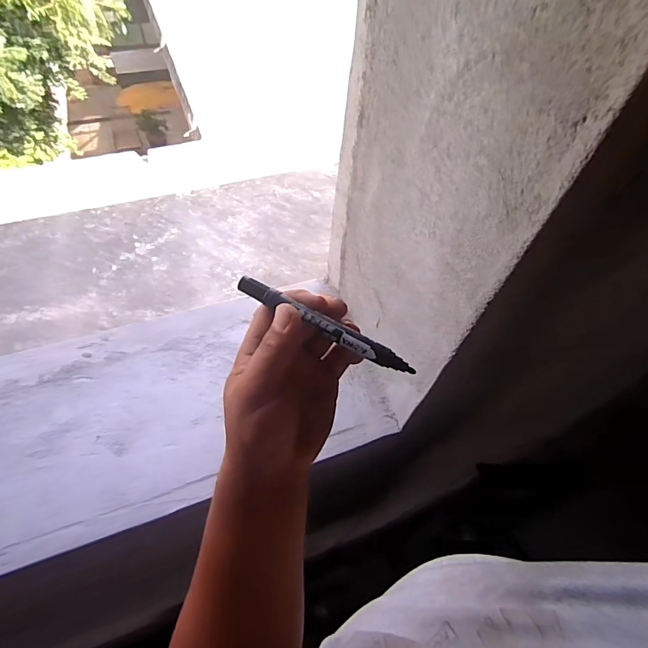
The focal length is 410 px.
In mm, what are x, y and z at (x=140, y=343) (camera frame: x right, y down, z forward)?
(-355, 38, 795)

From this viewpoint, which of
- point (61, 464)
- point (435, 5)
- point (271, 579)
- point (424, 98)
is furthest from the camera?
point (61, 464)

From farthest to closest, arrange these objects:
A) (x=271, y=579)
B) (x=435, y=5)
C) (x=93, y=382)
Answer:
(x=93, y=382), (x=435, y=5), (x=271, y=579)

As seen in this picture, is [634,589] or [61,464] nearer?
[634,589]

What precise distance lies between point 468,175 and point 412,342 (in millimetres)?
269

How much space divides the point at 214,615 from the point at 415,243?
0.433 metres

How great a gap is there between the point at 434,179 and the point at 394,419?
44.1 cm

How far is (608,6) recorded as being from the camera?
240 millimetres

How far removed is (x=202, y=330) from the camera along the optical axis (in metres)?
0.822

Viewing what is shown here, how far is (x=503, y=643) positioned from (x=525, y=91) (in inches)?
16.80

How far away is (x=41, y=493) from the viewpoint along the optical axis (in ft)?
2.081

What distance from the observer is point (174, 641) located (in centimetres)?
33.5

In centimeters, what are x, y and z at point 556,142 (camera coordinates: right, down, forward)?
(16.8, -13.1, 29.6)

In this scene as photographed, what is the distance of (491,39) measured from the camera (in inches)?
12.76

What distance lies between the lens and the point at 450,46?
0.367 m

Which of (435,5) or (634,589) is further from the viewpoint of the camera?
(435,5)

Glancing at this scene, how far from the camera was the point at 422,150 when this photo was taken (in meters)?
0.447

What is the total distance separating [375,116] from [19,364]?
2.505 feet

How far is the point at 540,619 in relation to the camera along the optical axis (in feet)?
1.022

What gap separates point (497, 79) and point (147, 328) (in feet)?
2.386

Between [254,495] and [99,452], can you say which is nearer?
[254,495]

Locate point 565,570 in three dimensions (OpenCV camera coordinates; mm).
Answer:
(200, 204, 339)

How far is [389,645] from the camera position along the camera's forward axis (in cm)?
34.5
